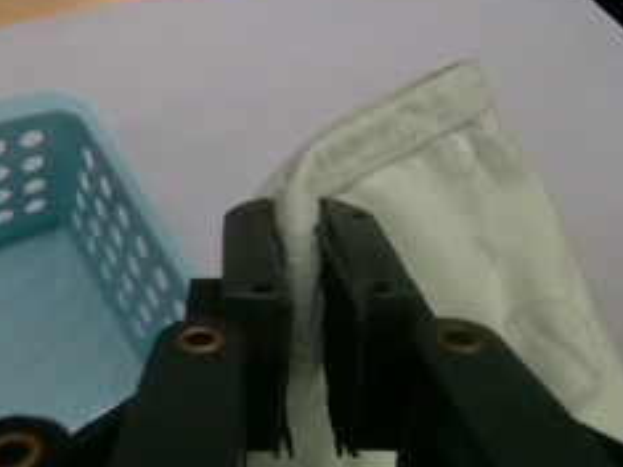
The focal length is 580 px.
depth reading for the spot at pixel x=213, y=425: 5.7 centimeters
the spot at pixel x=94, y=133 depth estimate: 21.4 centimeters
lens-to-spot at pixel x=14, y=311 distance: 24.4 centimeters
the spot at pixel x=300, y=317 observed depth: 9.3 centimeters
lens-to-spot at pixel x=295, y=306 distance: 9.4 centimeters
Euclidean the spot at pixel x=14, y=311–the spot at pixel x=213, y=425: 22.4 centimeters
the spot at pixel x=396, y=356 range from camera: 7.9 centimeters
